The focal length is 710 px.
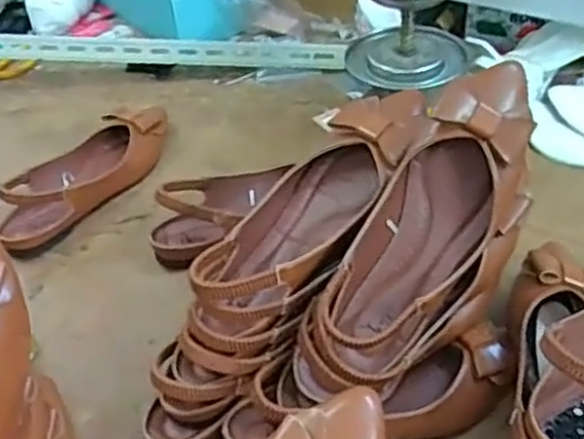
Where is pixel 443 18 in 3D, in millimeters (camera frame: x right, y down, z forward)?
(231, -307, 1067)

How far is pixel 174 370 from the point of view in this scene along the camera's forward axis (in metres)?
0.570

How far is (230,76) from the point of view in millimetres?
1007

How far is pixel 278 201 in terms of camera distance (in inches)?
23.41

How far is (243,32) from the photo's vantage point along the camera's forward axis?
1075mm

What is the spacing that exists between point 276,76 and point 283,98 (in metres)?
0.059

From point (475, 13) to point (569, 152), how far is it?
0.281 m

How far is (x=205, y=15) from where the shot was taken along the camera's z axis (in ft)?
3.395

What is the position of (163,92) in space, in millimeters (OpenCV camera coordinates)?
(-179, -177, 991)

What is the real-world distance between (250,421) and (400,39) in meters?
0.457

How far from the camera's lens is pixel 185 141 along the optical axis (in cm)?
90.6

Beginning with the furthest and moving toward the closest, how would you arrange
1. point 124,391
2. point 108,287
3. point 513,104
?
point 108,287, point 124,391, point 513,104

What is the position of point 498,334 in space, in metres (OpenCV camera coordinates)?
(0.177, 0.098, 0.604)

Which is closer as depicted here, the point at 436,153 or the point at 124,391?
the point at 436,153

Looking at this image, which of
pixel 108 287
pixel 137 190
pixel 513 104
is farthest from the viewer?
pixel 137 190

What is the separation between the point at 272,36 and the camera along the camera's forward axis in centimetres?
107.3

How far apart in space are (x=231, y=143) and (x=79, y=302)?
11.23 inches

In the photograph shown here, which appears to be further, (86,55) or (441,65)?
(86,55)

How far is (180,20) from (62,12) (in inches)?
8.88

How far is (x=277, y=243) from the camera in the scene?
594mm

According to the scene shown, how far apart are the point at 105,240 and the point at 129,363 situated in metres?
0.170

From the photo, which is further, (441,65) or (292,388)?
(441,65)

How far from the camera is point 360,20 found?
3.317ft
